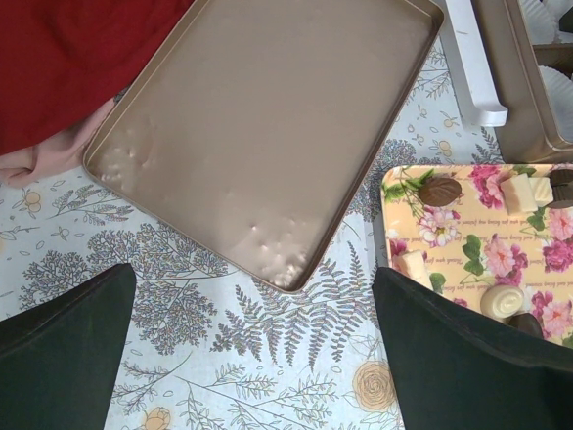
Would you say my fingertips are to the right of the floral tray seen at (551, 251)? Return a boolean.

False

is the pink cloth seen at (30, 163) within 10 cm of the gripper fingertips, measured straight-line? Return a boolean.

False

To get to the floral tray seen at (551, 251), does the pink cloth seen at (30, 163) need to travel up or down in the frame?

Down

